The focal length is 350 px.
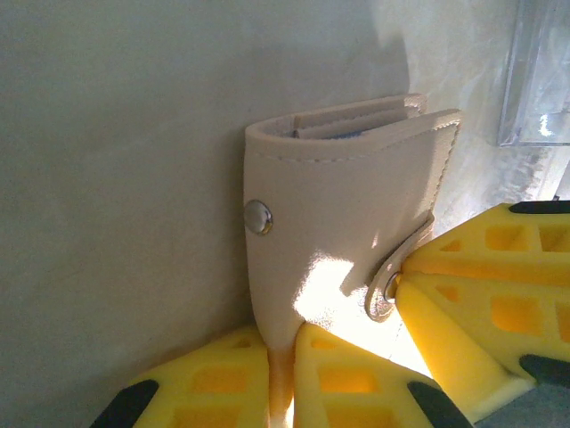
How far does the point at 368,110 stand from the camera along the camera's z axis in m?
0.094

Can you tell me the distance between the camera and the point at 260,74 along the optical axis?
0.221 ft

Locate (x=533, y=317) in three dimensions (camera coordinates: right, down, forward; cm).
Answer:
(6.1, 2.4, 8.3)

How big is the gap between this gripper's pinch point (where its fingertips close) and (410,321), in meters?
0.039

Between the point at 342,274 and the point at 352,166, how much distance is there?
2.9 centimetres

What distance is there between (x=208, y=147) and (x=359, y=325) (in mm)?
73

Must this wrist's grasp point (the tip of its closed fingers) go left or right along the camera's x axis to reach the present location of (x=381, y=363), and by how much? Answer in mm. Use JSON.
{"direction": "right", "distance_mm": 20}

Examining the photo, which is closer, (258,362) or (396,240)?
(258,362)

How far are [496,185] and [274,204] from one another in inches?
9.28

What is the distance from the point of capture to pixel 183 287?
0.073 meters

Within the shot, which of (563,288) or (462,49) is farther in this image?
(462,49)

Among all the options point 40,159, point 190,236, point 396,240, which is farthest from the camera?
point 396,240

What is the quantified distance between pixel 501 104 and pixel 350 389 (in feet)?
0.588

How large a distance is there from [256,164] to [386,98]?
5.4 centimetres

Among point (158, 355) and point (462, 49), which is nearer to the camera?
point (158, 355)

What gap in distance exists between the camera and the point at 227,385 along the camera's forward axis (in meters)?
0.073

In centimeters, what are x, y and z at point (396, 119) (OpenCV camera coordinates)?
(3.5, -2.9, 10.3)

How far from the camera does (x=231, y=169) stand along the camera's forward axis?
7.1 cm

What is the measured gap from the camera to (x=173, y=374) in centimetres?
6.7

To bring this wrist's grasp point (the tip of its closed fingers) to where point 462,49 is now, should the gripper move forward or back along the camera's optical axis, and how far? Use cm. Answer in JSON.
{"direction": "forward", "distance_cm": 3.2}

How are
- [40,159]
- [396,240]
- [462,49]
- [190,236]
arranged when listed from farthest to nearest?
[462,49] > [396,240] > [190,236] > [40,159]

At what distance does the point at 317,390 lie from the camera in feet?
0.202

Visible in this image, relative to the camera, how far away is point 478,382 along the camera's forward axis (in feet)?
0.263

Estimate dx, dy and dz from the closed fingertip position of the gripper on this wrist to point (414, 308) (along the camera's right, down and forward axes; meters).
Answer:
(0.038, -0.008, 0.006)

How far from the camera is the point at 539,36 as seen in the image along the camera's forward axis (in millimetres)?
176

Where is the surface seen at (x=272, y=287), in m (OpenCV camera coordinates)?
(-0.001, 0.015, 0.073)

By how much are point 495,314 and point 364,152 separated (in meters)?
0.057
